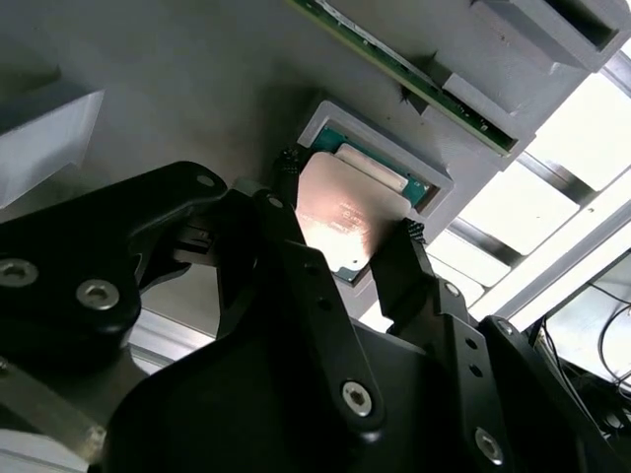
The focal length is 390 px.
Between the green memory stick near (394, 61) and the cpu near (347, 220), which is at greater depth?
cpu
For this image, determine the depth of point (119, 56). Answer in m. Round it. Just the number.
0.13
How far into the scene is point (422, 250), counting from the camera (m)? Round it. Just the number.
0.14
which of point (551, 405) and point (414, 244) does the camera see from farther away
point (414, 244)
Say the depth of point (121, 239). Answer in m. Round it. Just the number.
0.08
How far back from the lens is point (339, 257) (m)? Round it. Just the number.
0.16
